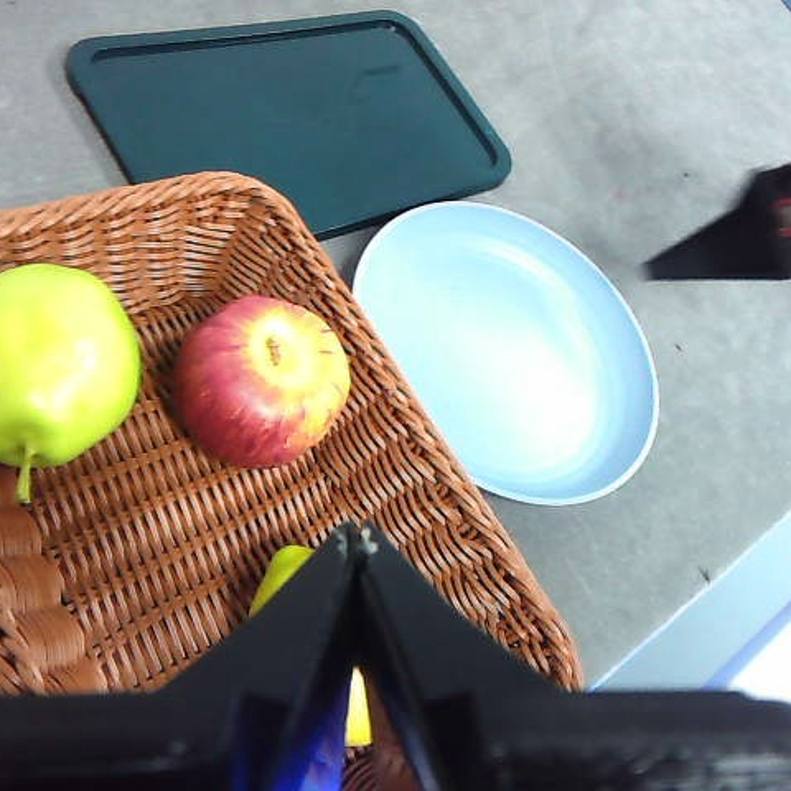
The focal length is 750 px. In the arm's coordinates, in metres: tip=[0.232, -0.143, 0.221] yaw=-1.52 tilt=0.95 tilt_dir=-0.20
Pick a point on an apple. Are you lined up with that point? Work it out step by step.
Apple: pixel (262, 379)
Spot straight below the gripper: (183, 724)
Error right in the picture ~ 0.006 m
Error up in the picture ~ 0.117 m
Picture right, in the arm's axes = (cos(yaw), sin(yaw)) = (cos(-1.52), sin(-1.52)) = (0.051, -0.999)
Picture up, in the arm's axes = (-sin(yaw), cos(yaw)) = (0.999, 0.051)
Move = error right * picture right + error up * picture up = 0.006 * (0.051, -0.999) + 0.117 * (0.999, 0.051) = (0.117, 0.000) m
New position = tip + move = (0.232, -0.143) + (0.117, 0.000) = (0.349, -0.143) m
Length of the move = sqrt(0.117**2 + 0.000**2) = 0.117 m
Lined up (within 0.02 m)? 0.117 >= 0.02, so no
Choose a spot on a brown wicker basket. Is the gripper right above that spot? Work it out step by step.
Brown wicker basket: pixel (101, 585)
Spot straight below the gripper: (183, 724)
Error right in the picture ~ -0.041 m
Error up in the picture ~ 0.047 m
Picture right, in the arm's axes = (cos(yaw), sin(yaw)) = (cos(-1.52), sin(-1.52)) = (0.051, -0.999)
Picture up, in the arm's axes = (-sin(yaw), cos(yaw)) = (0.999, 0.051)
Move = error right * picture right + error up * picture up = -0.041 * (0.051, -0.999) + 0.047 * (0.999, 0.051) = (0.045, 0.043) m
New position = tip + move = (0.232, -0.143) + (0.045, 0.043) = (0.277, -0.100) m
Length of the move = sqrt(0.045**2 + 0.043**2) = 0.062 m
Lined up (within 0.02 m)? 0.062 >= 0.02, so no
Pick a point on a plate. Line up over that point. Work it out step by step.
Plate: pixel (521, 350)
Spot straight below the gripper: (183, 724)
Error right in the picture ~ 0.182 m
Error up in the picture ~ 0.222 m
Picture right, in the arm's axes = (cos(yaw), sin(yaw)) = (cos(-1.52), sin(-1.52)) = (0.051, -0.999)
Picture up, in the arm's axes = (-sin(yaw), cos(yaw)) = (0.999, 0.051)
Move = error right * picture right + error up * picture up = 0.182 * (0.051, -0.999) + 0.222 * (0.999, 0.051) = (0.231, -0.170) m
New position = tip + move = (0.232, -0.143) + (0.231, -0.170) = (0.463, -0.313) m
Length of the move = sqrt(0.231**2 + (-0.170)**2) = 0.287 m
Lined up before moving (within 0.02 m)? 0.287 >= 0.02, so no
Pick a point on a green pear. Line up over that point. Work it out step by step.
Green pear: pixel (38, 369)
Spot straight below the gripper: (183, 724)
Error right in the picture ~ -0.075 m
Error up in the picture ~ 0.102 m
Picture right, in the arm's axes = (cos(yaw), sin(yaw)) = (cos(-1.52), sin(-1.52)) = (0.051, -0.999)
Picture up, in the arm's axes = (-sin(yaw), cos(yaw)) = (0.999, 0.051)
Move = error right * picture right + error up * picture up = -0.075 * (0.051, -0.999) + 0.102 * (0.999, 0.051) = (0.098, 0.080) m
New position = tip + move = (0.232, -0.143) + (0.098, 0.080) = (0.330, -0.063) m
Length of the move = sqrt(0.098**2 + 0.080**2) = 0.127 m
Lined up before moving (within 0.02 m)? 0.127 >= 0.02, so no
